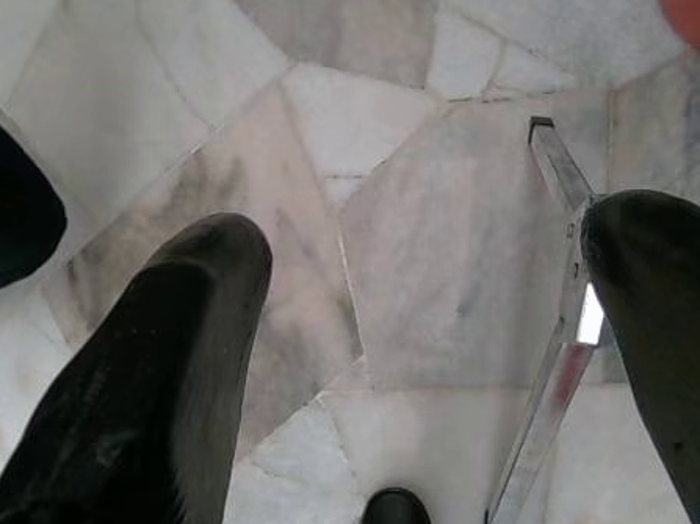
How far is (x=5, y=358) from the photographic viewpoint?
28.15 inches

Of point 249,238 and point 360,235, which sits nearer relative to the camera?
point 249,238

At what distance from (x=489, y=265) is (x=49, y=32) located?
62.2 centimetres

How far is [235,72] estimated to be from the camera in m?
0.728

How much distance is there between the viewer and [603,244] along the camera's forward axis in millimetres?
99

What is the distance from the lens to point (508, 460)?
0.576 m

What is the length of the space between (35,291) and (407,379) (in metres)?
0.440

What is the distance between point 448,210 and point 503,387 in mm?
187

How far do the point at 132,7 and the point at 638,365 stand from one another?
820mm

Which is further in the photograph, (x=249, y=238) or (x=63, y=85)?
(x=63, y=85)

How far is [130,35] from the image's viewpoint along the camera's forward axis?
763mm

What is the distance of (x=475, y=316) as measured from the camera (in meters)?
0.651

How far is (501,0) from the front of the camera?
0.691m

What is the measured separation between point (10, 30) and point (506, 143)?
64.7 cm

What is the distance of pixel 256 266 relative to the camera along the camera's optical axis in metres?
0.098

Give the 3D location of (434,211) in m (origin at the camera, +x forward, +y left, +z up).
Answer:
(0.671, -0.089, 0.054)

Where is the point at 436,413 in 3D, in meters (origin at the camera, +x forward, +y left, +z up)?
(0.643, -0.086, -0.151)

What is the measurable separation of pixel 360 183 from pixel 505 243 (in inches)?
6.46

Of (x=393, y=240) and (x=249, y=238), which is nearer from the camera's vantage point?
(x=249, y=238)

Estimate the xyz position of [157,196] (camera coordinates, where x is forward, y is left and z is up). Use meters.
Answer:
(0.721, 0.222, 0.076)

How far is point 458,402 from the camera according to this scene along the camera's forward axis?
64.1cm
